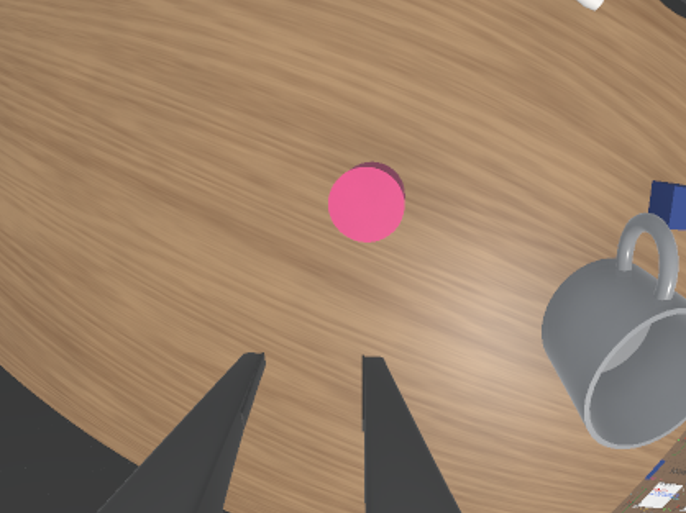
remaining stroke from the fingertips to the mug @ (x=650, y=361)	65 mm
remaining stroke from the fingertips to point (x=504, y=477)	88 mm
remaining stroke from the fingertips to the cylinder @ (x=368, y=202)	81 mm
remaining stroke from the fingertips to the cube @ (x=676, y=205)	71 mm
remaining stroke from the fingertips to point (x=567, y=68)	108 mm
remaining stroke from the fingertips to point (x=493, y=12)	114 mm
